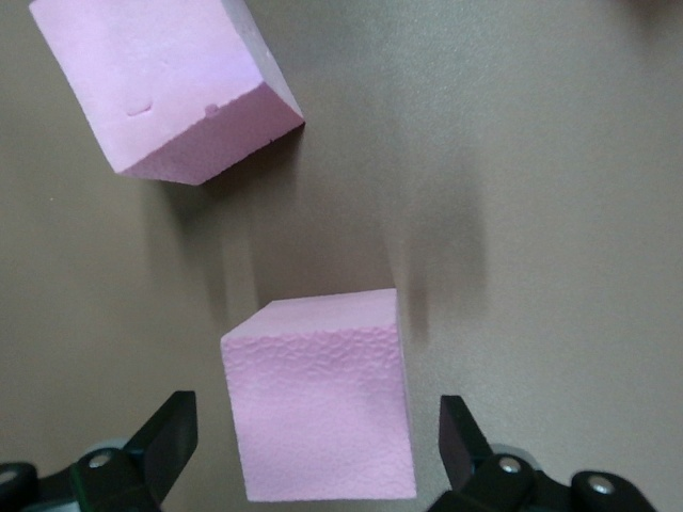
Between the spot at pixel (x=234, y=25) and the spot at pixel (x=292, y=261), which is nearer the lens?
=> spot at pixel (x=234, y=25)
Between the pink block located at (x=319, y=405) and the spot at pixel (x=551, y=100), which is nearer the lens?
=> pink block located at (x=319, y=405)
Between the spot at pixel (x=229, y=374) and the spot at pixel (x=158, y=216), which is nearer the lens?
=> spot at pixel (x=229, y=374)
Between the spot at pixel (x=564, y=404) and the spot at pixel (x=212, y=38), which is nearer the lens?
=> spot at pixel (x=212, y=38)
Tell me how far it is between the spot at pixel (x=229, y=374) and the pink block located at (x=319, y=405). Report lengths in centimetres. No need to be exact.
=> 3
